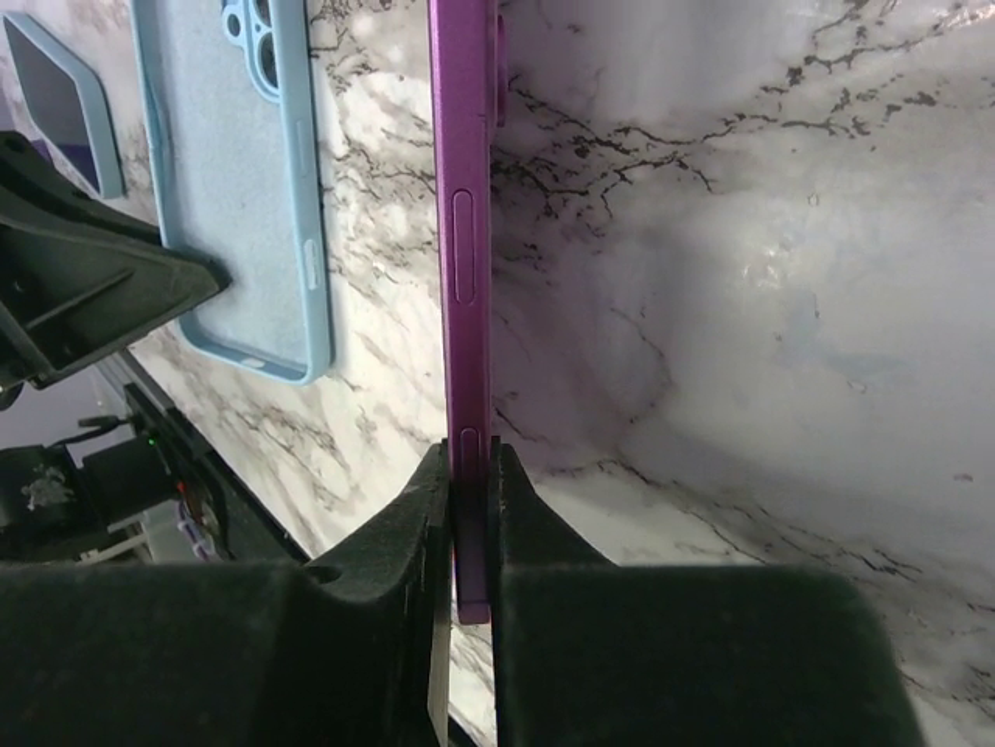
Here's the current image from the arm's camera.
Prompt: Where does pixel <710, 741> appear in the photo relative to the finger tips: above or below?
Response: below

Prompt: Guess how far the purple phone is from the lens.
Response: 3.0 inches

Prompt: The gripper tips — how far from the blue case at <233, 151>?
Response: 6.5 inches

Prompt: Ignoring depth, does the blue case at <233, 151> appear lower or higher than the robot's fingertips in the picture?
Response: higher

